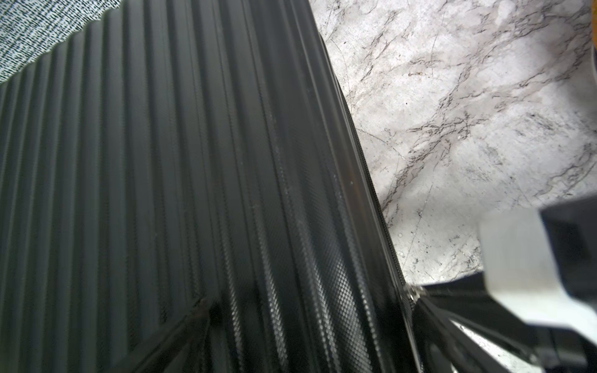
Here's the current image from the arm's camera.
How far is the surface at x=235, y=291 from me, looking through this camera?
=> 102 millimeters
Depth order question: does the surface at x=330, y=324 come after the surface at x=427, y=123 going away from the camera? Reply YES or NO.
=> NO
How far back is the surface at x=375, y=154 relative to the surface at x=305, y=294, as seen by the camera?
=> 190 millimeters
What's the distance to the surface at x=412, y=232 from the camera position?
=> 259 millimeters
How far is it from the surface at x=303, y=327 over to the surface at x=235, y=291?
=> 37 millimeters
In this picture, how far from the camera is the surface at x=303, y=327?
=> 91 millimeters
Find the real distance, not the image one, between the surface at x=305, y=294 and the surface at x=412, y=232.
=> 213 millimeters
